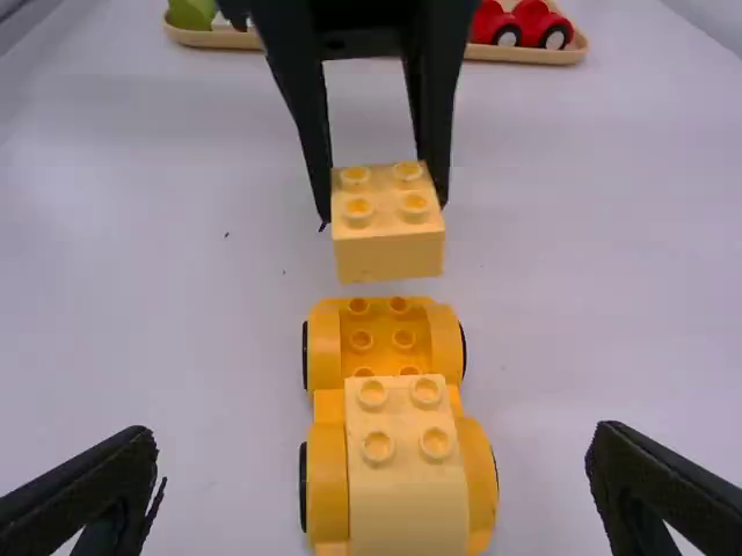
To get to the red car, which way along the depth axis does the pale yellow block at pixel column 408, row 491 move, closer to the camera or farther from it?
Farther
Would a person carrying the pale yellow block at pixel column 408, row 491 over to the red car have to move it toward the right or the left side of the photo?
Right
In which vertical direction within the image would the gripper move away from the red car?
Down
